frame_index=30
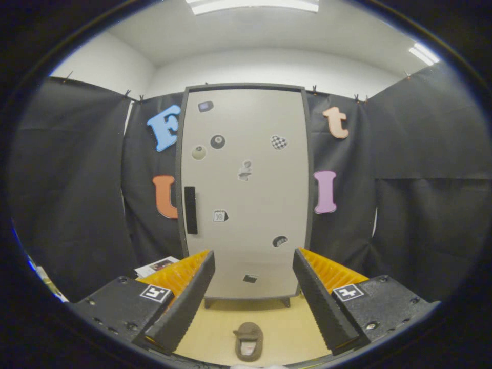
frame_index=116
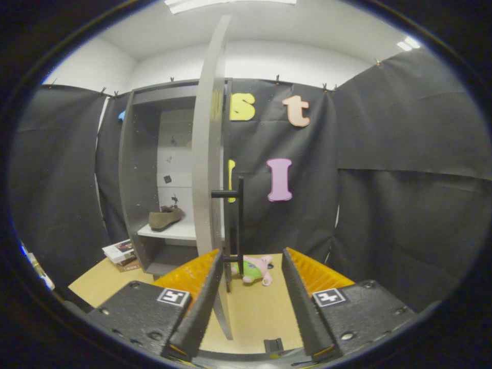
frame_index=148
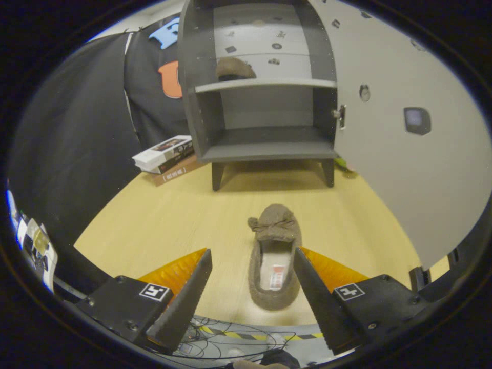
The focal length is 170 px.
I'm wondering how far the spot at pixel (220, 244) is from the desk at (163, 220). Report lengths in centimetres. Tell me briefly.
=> Just about 19.4 centimeters.
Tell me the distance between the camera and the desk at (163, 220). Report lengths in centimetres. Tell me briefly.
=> About 40.5 centimeters.
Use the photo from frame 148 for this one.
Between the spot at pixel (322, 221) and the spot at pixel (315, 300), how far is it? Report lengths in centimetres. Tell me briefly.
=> 30.8 centimeters or so.
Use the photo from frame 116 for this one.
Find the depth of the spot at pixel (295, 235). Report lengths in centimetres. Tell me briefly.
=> Roughly 98.2 centimeters from the viewpoint.
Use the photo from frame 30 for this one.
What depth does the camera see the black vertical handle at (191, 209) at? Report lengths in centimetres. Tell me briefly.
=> Its depth is about 45.4 centimeters.
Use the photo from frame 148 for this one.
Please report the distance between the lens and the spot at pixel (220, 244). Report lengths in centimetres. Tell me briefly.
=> It's roughly 32.4 centimeters from the lens.
